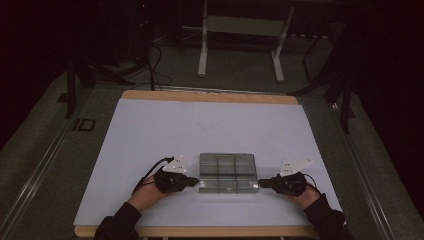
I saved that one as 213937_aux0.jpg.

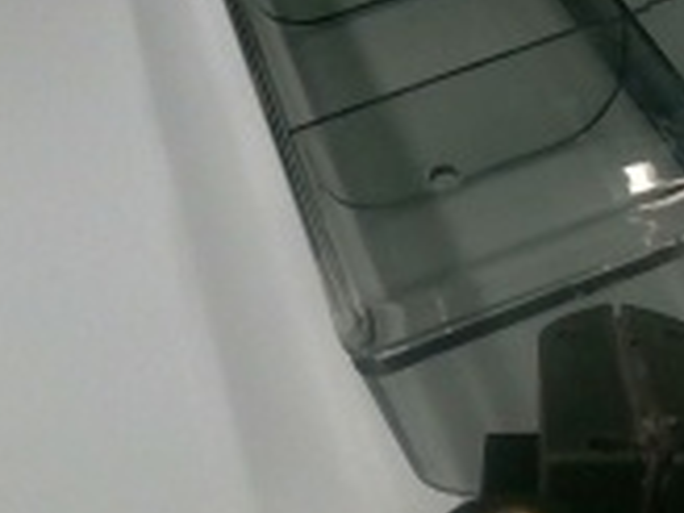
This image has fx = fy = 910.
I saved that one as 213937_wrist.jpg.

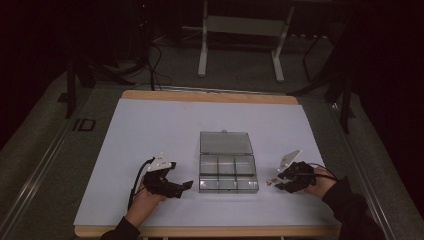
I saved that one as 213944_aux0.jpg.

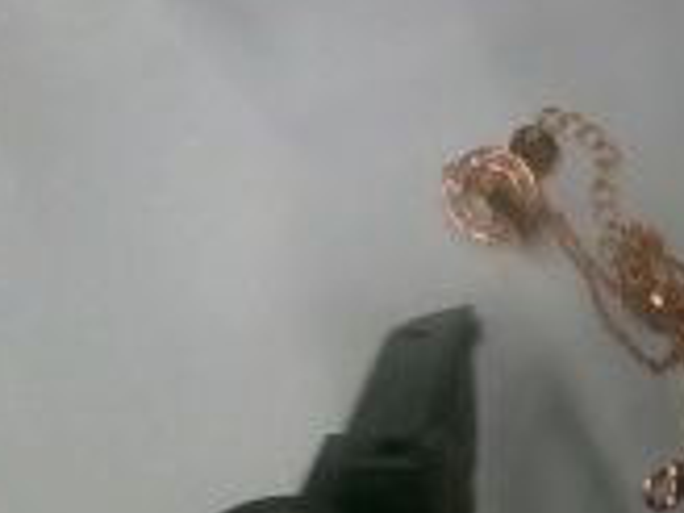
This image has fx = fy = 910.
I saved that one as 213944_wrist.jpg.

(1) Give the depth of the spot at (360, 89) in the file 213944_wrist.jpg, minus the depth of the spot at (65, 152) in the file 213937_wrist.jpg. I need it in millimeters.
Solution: -79 mm
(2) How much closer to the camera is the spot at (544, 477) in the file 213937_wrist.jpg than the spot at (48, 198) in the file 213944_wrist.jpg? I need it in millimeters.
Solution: 56 mm
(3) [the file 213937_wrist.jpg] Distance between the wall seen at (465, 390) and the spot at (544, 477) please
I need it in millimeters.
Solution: About 22 mm
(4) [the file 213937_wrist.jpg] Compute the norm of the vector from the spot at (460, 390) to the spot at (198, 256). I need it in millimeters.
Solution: About 92 mm
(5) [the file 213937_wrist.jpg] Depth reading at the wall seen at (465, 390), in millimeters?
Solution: About 95 mm
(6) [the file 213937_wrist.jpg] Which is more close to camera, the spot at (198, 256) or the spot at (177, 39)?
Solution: The spot at (198, 256)
